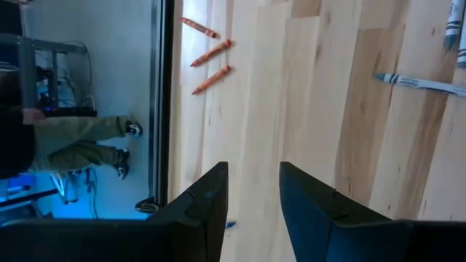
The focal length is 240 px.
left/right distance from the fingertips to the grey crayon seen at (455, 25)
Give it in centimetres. 18.5 centimetres right
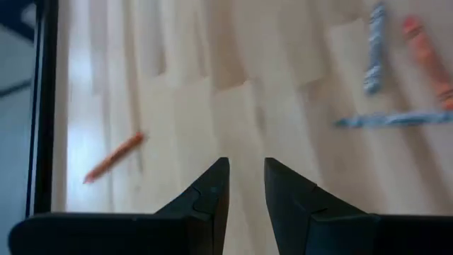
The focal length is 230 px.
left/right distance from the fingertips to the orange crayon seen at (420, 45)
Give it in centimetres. 15.5 centimetres right
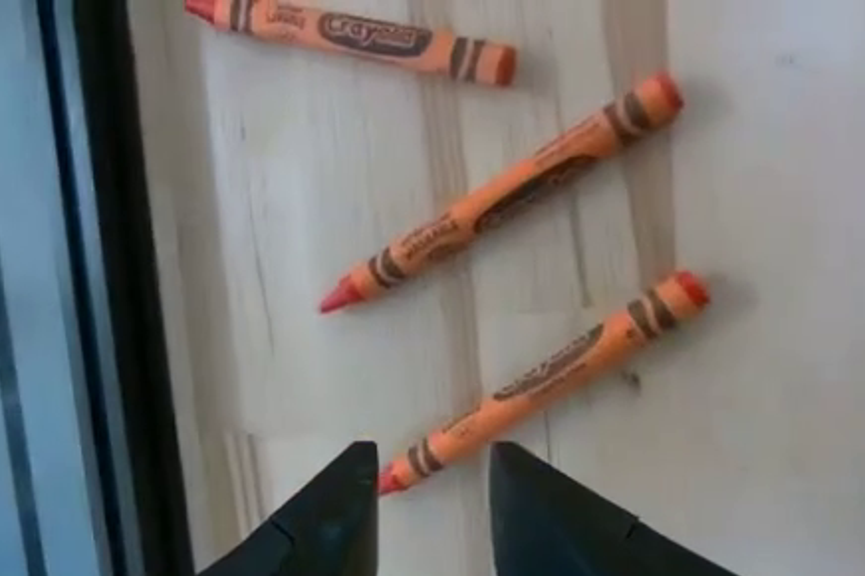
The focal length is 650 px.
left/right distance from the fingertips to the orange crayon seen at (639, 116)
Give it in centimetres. 3.9 centimetres right
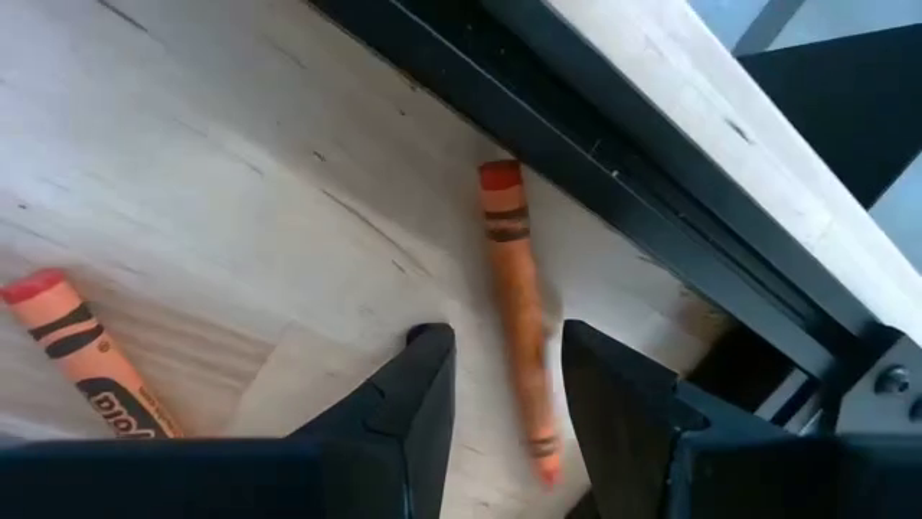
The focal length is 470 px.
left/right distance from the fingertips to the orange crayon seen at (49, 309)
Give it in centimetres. 8.3 centimetres left
